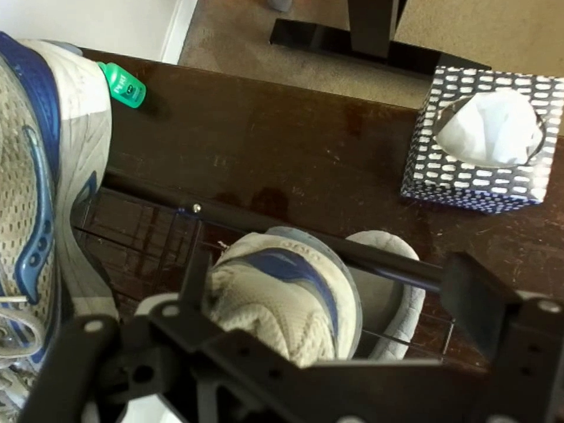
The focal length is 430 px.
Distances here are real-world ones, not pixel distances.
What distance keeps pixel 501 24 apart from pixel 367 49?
1.407ft

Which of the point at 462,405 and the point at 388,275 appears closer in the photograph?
the point at 462,405

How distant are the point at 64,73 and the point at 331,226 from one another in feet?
1.279

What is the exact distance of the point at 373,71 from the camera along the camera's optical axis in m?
1.379

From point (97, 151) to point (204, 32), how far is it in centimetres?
140.4

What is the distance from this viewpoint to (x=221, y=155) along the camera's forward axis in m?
0.600

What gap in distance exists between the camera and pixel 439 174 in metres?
0.418

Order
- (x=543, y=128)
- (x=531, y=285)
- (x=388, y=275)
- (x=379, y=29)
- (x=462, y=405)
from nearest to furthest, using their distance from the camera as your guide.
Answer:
(x=462, y=405) → (x=388, y=275) → (x=543, y=128) → (x=531, y=285) → (x=379, y=29)

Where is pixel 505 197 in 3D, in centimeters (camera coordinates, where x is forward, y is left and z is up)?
(41.2, -20.3, 1.3)

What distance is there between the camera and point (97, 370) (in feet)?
0.297

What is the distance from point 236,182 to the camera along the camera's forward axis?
59.2cm

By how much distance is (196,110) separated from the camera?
61.3cm

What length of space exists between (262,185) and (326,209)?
0.304 feet

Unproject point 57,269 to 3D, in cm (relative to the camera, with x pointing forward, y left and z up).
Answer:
(22.5, 12.2, -3.2)

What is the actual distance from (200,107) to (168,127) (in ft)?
0.181

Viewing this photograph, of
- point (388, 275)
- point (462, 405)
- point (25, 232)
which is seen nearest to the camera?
point (462, 405)

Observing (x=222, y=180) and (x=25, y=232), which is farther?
(x=222, y=180)

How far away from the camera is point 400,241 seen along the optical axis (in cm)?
36.7

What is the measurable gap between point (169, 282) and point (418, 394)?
0.555 metres

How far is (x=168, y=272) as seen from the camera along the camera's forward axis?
1.995ft

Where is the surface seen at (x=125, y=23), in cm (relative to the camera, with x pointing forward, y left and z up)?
(122.5, 45.6, 54.6)

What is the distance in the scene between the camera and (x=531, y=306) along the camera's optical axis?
0.122m
